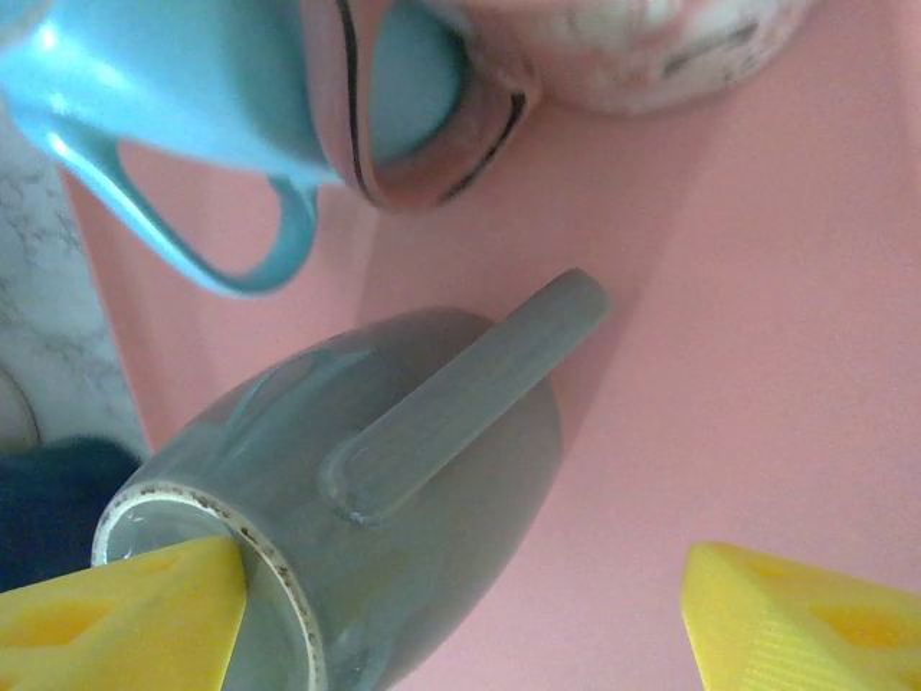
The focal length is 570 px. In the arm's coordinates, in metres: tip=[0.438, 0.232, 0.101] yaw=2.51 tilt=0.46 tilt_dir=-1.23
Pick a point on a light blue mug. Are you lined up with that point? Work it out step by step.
Light blue mug: pixel (187, 78)
Going straight down, the gripper lands at: (557, 444)
Offset right in the picture ≈ -0.050 m
Offset up in the picture ≈ 0.081 m
Picture right, in the arm's axes = (cos(yaw), sin(yaw)) = (cos(2.51), sin(2.51)) = (-0.807, 0.590)
Picture up, in the arm's axes = (-sin(yaw), cos(yaw)) = (-0.590, -0.807)
Move = offset right × picture right + offset up × picture up = -0.050 × (-0.807, 0.590) + 0.081 × (-0.590, -0.807) = (-0.007, -0.095) m
New position = tip + move = (0.438, 0.232) + (-0.007, -0.095) = (0.431, 0.137) m
Length of the move = √((-0.007)² + (-0.095)²) = 0.095 m
Lined up (within 0.02 m)? 0.095 ≥ 0.02, so no
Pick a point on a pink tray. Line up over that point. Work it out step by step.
Pink tray: pixel (743, 403)
Going straight down, the gripper lands at: (557, 444)
Offset right in the picture ≈ 0.046 m
Offset up in the picture ≈ 0.011 m
Picture right, in the arm's axes = (cos(yaw), sin(yaw)) = (cos(2.51), sin(2.51)) = (-0.807, 0.590)
Picture up, in the arm's axes = (-sin(yaw), cos(yaw)) = (-0.590, -0.807)
Move = offset right × picture right + offset up × picture up = 0.046 × (-0.807, 0.590) + 0.011 × (-0.590, -0.807) = (-0.044, 0.018) m
New position = tip + move = (0.438, 0.232) + (-0.044, 0.018) = (0.394, 0.250) m
Length of the move = √((-0.044)² + 0.018²) = 0.048 m
Already lined up (within 0.02 m)? 0.048 ≥ 0.02, so no
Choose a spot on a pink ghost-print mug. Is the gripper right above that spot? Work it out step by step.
Pink ghost-print mug: pixel (606, 56)
Going straight down, the gripper lands at: (557, 444)
Offset right in the picture ≈ 0.018 m
Offset up in the picture ≈ 0.081 m
Picture right, in the arm's axes = (cos(yaw), sin(yaw)) = (cos(2.51), sin(2.51)) = (-0.807, 0.590)
Picture up, in the arm's axes = (-sin(yaw), cos(yaw)) = (-0.590, -0.807)
Move = offset right × picture right + offset up × picture up = 0.018 × (-0.807, 0.590) + 0.081 × (-0.590, -0.807) = (-0.062, -0.055) m
New position = tip + move = (0.438, 0.232) + (-0.062, -0.055) = (0.376, 0.177) m
Length of the move = √((-0.062)² + (-0.055)²) = 0.083 m
Lined up (within 0.02 m)? 0.083 ≥ 0.02, so no
